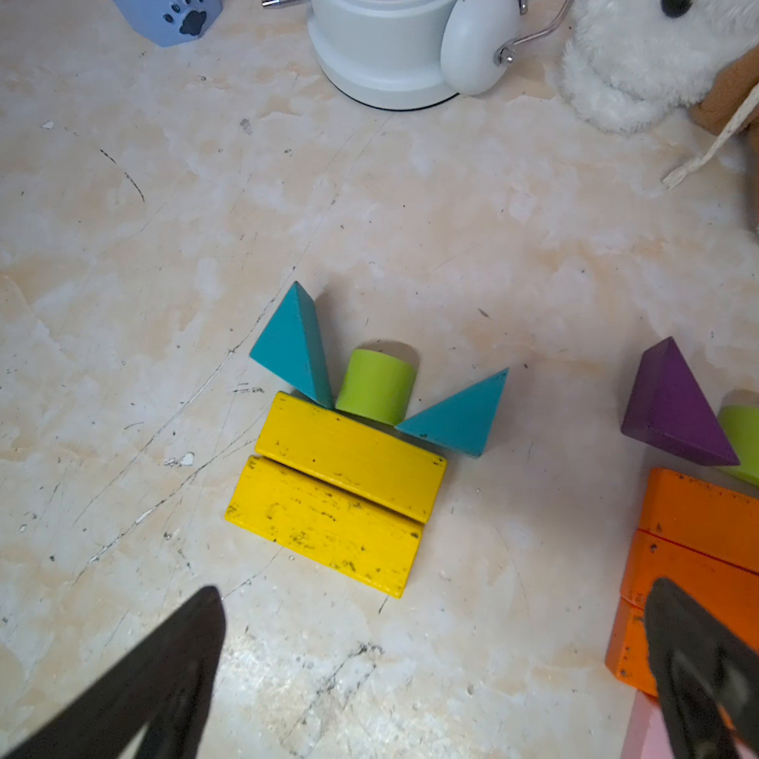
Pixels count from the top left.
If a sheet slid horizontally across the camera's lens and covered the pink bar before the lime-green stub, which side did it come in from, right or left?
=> Right
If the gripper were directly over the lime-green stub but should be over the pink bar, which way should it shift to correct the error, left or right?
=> Right
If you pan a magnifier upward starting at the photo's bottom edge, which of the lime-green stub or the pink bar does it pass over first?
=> The pink bar
